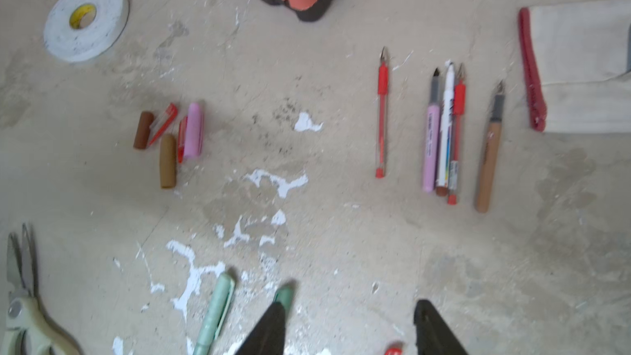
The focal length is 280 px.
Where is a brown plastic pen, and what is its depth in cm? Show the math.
Pixel: (493, 129)
Opposite edges: (480, 212), (502, 81)
Size in the image = sqrt((502 - 480)^2 + (212 - 81)^2) = 133 px
Actual size: about 12.8 cm
Depth = focal length * actual size / size in the image = 280 * 12.8 / 133 = 26.9 cm
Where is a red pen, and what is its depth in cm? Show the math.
Pixel: (385, 56)
Opposite edges: (380, 178), (384, 47)
Size in the image = sqrt((384 - 380)^2 + (178 - 47)^2) = 131 px
Actual size: about 14.1 cm
Depth = focal length * actual size / size in the image = 280 * 14.1 / 131 = 30.1 cm
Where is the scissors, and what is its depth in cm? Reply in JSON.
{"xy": [25, 322], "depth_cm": 27.5}
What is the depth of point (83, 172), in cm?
32.4
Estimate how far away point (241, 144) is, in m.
0.303
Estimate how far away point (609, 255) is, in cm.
22.8
